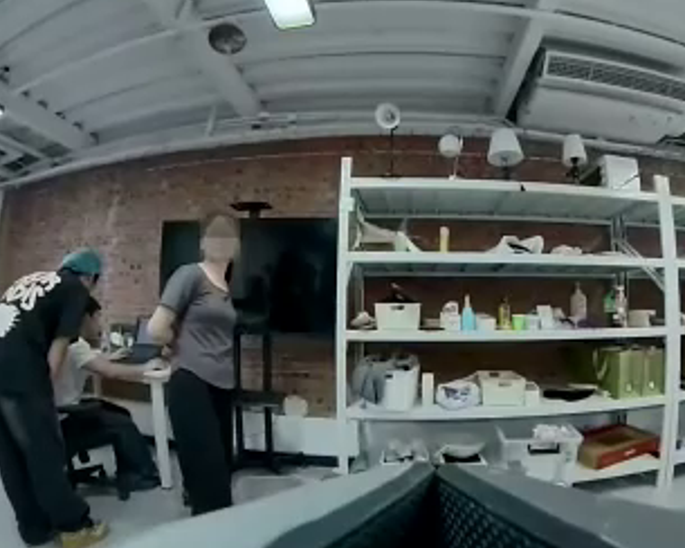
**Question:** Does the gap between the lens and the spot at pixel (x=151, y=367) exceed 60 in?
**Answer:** Yes

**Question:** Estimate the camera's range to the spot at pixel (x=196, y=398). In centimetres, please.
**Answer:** 132.8 cm

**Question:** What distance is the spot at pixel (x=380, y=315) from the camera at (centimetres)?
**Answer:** 177.8 cm

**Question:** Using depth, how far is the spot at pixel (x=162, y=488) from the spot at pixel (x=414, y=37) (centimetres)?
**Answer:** 330.0 cm

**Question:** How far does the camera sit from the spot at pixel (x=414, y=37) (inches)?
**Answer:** 77.6 in

